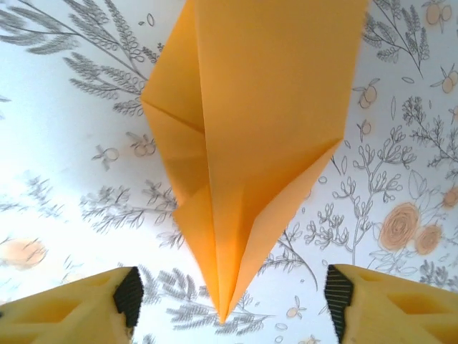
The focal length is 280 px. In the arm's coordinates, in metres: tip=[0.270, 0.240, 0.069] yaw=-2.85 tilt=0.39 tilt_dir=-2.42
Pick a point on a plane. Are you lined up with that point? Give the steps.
Plane: pixel (250, 143)
Where the gripper would land: (208, 236)
Error right in the picture ≈ 0.023 m
Error up in the picture ≈ 0.037 m
Picture right, in the arm's axes = (cos(yaw), sin(yaw)) = (cos(-2.85), sin(-2.85)) = (-0.958, -0.287)
Picture up, in the arm's axes = (-sin(yaw), cos(yaw)) = (0.287, -0.958)
Move = error right × picture right + error up × picture up = 0.023 × (-0.958, -0.287) + 0.037 × (0.287, -0.958) = (-0.011, -0.042) m
Target = tip + move = (0.270, 0.240) + (-0.011, -0.042) = (0.259, 0.198) m
Length of the move = √((-0.011)² + (-0.042)²) = 0.043 m
Lined up (within 0.02 m)? 0.043 ≥ 0.02, so no
